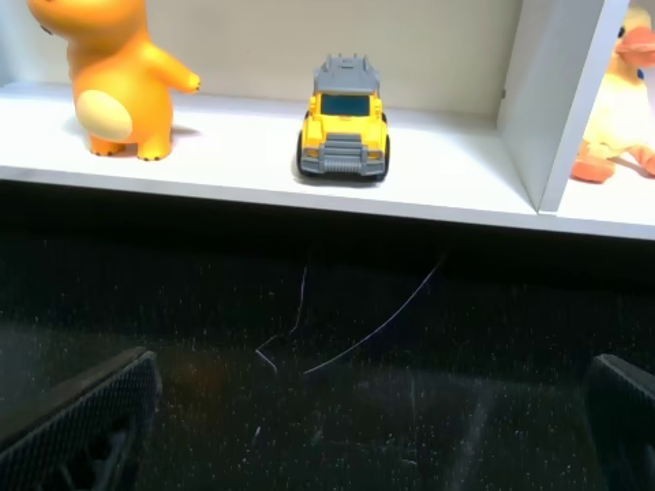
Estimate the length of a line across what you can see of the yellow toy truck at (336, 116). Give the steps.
True size: about 5.3 cm
Opposite edges: (305, 115), (384, 119)
Size in the image = sqrt((384 - 305)^2 + (119 - 115)^2) = 79 px
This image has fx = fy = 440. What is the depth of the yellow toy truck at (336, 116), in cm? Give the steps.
Depth = focal length * true size / size in the image = 440 * 5.3 / 79 = 29.5 cm
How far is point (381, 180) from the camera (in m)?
0.32
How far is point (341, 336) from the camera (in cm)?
31.8
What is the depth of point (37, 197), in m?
0.46
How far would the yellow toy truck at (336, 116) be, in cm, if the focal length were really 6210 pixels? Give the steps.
Depth = focal length * true size / size in the image = 6210 * 5.3 / 79 = 416.6 cm
